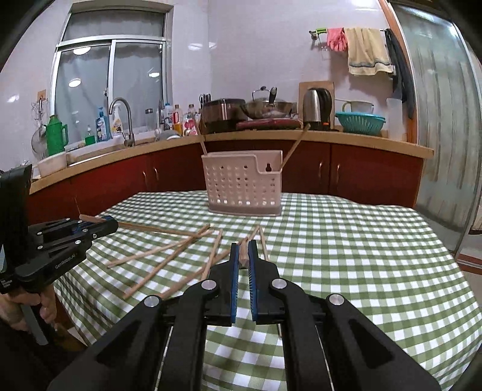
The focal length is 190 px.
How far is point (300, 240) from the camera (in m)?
0.330
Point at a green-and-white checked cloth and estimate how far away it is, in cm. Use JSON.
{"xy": [382, 257], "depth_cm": 24.4}
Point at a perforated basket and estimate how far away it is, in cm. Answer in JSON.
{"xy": [240, 186], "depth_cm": 41.6}
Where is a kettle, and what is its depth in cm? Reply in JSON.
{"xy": [317, 99], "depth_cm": 74.3}
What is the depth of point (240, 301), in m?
0.212
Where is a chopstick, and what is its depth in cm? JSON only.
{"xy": [191, 239], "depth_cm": 35.7}
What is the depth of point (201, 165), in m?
1.065
